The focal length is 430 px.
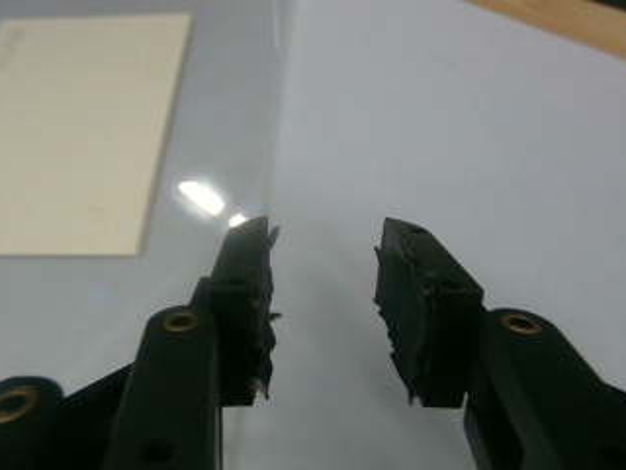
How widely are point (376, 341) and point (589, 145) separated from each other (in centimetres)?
15.6

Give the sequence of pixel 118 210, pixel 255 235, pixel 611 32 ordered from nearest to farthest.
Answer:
1. pixel 255 235
2. pixel 118 210
3. pixel 611 32

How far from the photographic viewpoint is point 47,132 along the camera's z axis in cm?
22.8

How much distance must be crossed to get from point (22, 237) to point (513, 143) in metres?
0.249

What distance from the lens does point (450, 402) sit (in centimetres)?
8.0

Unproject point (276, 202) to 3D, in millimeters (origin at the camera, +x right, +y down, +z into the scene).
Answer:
(-18, -16, 206)

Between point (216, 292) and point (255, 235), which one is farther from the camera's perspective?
point (255, 235)

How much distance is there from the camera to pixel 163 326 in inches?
2.68

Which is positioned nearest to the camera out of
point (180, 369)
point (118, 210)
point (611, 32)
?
point (180, 369)

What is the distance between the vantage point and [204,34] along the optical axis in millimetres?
274

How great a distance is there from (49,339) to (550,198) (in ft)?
0.767

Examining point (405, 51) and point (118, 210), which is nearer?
point (118, 210)

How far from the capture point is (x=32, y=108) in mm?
238

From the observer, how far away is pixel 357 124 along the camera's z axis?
23.3 cm

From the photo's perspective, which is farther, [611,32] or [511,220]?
[611,32]

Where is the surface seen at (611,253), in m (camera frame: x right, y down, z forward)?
(0.130, 0.008, 0.195)

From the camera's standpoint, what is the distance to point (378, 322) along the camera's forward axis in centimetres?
17.6

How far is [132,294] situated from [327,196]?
0.330ft

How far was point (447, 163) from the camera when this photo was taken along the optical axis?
220mm

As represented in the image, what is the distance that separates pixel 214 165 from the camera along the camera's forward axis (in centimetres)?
21.8

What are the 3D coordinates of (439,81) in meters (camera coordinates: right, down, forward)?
(0.073, -0.089, 0.252)

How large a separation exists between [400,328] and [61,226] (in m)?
0.177

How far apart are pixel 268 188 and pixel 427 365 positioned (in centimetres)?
14.6
